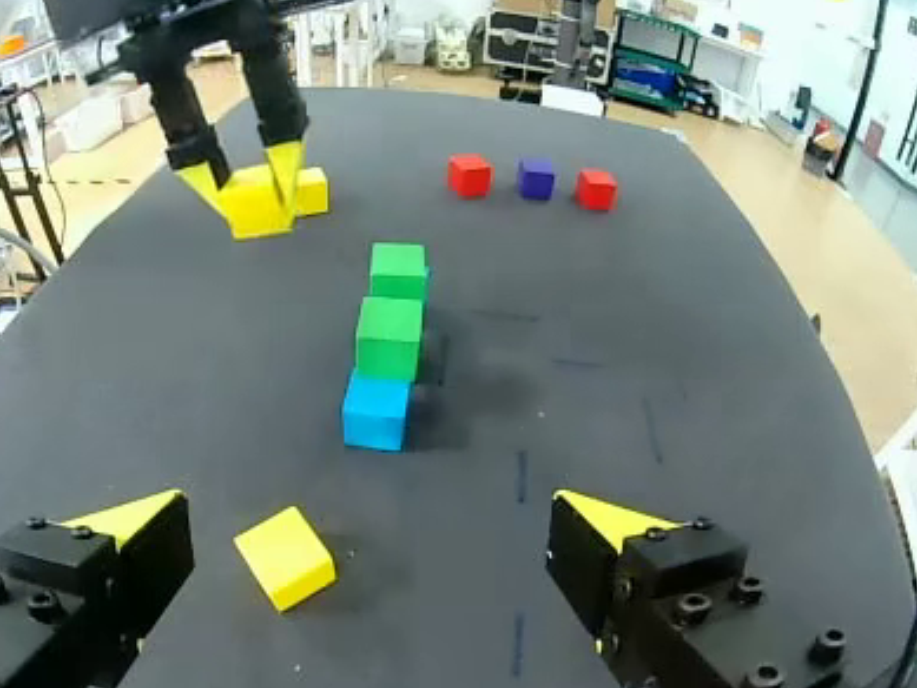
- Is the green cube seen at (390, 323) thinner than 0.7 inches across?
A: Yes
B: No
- B
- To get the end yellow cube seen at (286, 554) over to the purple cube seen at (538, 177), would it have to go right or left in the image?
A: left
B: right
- B
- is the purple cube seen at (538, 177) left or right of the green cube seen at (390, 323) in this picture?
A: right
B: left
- A
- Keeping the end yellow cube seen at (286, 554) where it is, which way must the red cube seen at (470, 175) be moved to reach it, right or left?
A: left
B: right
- A
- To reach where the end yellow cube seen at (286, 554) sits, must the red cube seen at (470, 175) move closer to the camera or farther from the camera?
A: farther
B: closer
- B
